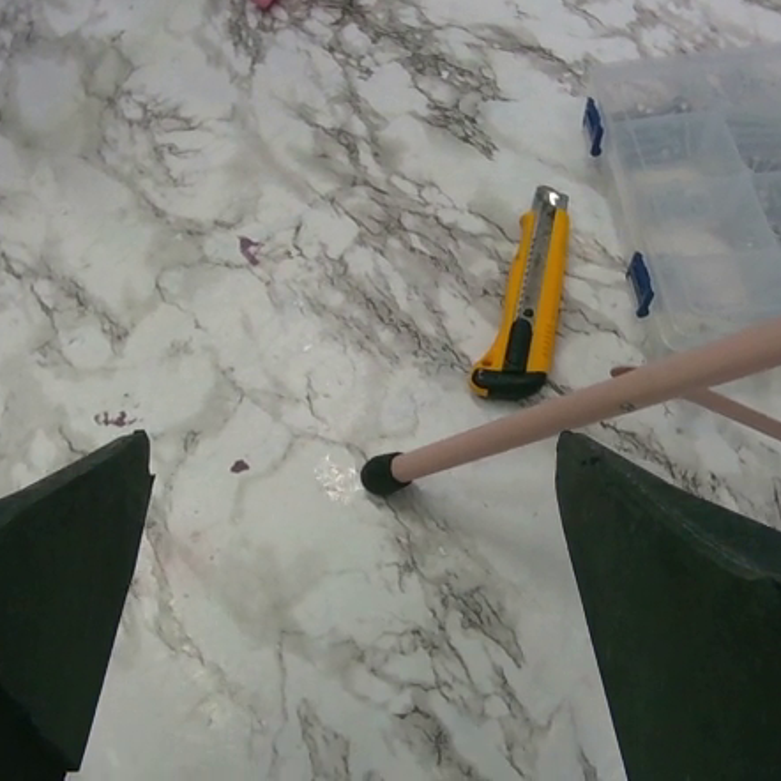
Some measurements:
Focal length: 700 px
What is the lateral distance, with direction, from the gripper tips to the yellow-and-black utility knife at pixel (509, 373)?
About 76 mm to the right, I think.
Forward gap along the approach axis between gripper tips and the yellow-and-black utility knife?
That'd be 147 mm.
